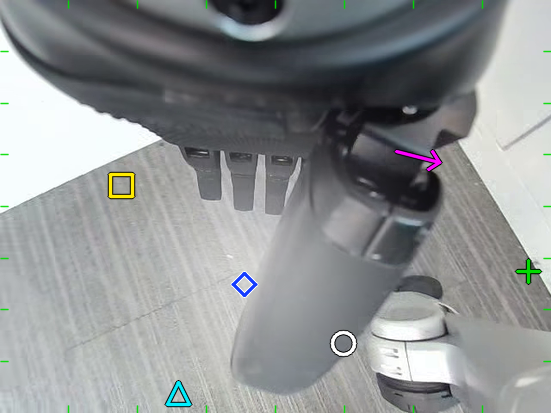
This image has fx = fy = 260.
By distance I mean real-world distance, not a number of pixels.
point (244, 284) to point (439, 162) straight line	590 mm
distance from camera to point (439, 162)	685 mm
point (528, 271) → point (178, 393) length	885 mm
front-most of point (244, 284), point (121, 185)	Point (244, 284)
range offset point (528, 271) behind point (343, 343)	528 mm
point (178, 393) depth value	642 mm
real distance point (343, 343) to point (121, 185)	832 mm
